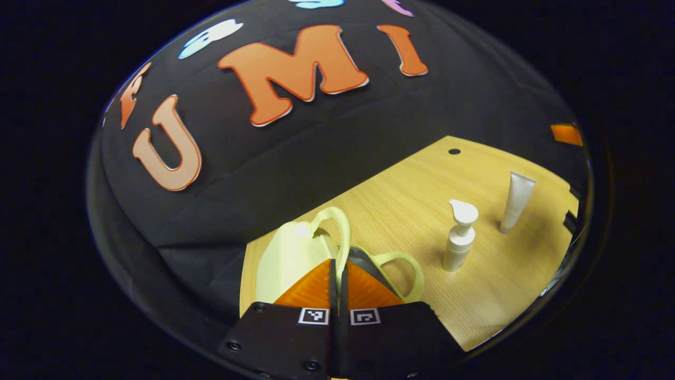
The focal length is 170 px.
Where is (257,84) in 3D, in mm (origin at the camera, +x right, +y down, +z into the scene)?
(-205, -322, 315)

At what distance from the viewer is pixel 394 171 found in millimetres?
699

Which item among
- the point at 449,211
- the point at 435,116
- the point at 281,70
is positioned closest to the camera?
the point at 281,70

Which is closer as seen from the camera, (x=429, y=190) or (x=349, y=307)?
(x=349, y=307)

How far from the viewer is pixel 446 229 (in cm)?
37.8

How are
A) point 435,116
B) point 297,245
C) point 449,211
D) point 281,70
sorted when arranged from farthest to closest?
point 435,116, point 449,211, point 281,70, point 297,245

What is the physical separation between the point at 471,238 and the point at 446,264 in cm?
11.9

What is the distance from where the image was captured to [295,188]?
0.58 meters

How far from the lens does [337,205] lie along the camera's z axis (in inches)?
25.68

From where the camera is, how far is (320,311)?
0.210 ft

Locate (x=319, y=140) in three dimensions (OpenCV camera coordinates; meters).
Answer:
(-0.054, -0.188, 0.497)

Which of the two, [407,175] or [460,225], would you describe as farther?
[407,175]

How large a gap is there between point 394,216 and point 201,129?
0.66 meters

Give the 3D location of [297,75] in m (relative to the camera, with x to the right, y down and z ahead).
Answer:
(-0.104, -0.357, 0.338)

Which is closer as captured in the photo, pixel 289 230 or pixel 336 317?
pixel 336 317

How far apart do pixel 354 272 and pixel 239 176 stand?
0.50 m

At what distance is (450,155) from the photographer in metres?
0.63

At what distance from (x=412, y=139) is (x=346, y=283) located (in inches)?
26.63

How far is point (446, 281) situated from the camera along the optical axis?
26.6cm

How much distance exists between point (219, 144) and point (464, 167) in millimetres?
871

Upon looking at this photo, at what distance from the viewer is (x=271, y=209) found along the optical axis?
58.8 centimetres

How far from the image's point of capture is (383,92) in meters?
0.45

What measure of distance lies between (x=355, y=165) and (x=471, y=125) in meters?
0.84
